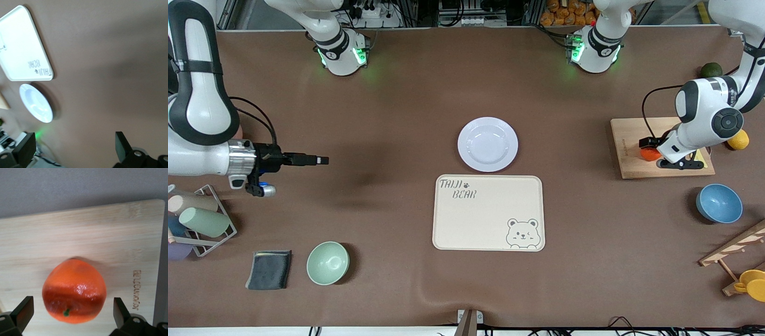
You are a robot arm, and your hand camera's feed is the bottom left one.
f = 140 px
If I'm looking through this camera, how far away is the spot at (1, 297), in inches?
The camera is 8.6in from the spot at (1, 297).

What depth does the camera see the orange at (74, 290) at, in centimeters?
The camera is 13.6cm from the orange at (74, 290).

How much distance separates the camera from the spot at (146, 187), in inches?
Close to 6.1in.

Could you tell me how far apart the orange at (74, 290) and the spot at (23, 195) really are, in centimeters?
roughly 13.2cm

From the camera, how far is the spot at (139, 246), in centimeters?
Roughly 16.7cm.

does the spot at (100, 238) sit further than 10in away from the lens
no

